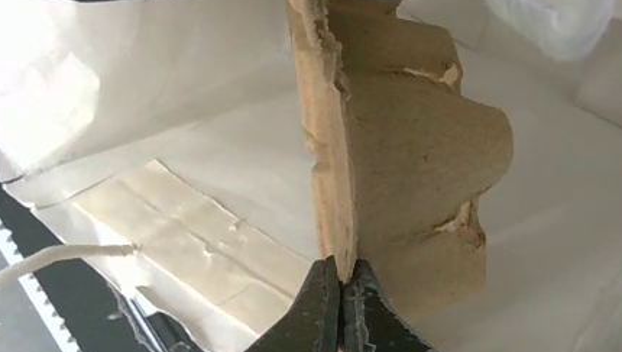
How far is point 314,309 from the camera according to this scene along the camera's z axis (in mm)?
107

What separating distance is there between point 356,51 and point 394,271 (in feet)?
0.18

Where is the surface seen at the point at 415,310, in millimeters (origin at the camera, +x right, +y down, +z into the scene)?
(27, 35, 160)

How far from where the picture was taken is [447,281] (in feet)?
0.54

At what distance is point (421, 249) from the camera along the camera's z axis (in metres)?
0.15

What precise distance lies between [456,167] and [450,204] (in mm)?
11

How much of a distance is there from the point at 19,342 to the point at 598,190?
0.41 meters

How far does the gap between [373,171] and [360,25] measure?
0.136ft

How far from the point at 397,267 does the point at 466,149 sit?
0.108 feet

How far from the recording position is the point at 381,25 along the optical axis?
0.522 feet

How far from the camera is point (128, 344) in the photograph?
44.4 centimetres

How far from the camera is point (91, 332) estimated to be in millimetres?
449

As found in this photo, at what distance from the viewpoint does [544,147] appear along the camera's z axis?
12.58 inches

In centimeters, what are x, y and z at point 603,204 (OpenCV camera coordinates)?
(14.9, 1.5, 30.9)

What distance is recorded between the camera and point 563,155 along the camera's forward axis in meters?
0.32

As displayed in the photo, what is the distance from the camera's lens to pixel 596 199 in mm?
310

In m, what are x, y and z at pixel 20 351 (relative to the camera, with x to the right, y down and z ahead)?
(-0.210, 0.128, 0.462)
